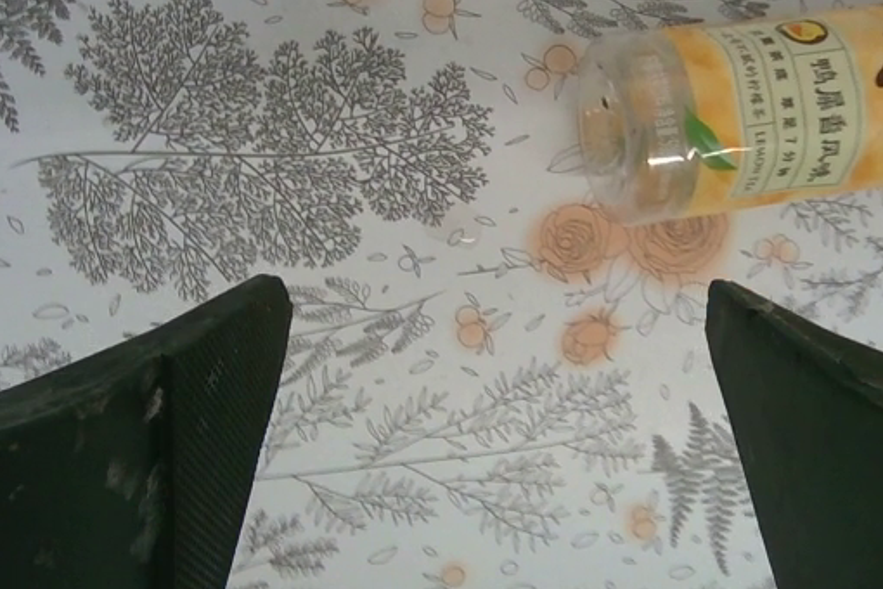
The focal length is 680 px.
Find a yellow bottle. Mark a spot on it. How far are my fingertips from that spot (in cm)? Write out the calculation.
Where the fingertips would meet: pixel (494, 291), depth ≈ 14.9 cm
Yellow bottle: pixel (705, 118), depth ≈ 19.5 cm
Forward = object depth - fingertip depth = 19.5 - 14.9 = 4.6 cm
Right of the fingertips ≈ 6.1 cm
Down from the fingertips ≈ -4.4 cm
Straight-line distance = √(forward² + right² + down²) = √(4.6² + 6.1² + (-4.4)²) = 8.8 cm
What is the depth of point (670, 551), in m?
0.278
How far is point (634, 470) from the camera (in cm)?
27.2
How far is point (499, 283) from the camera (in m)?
0.256
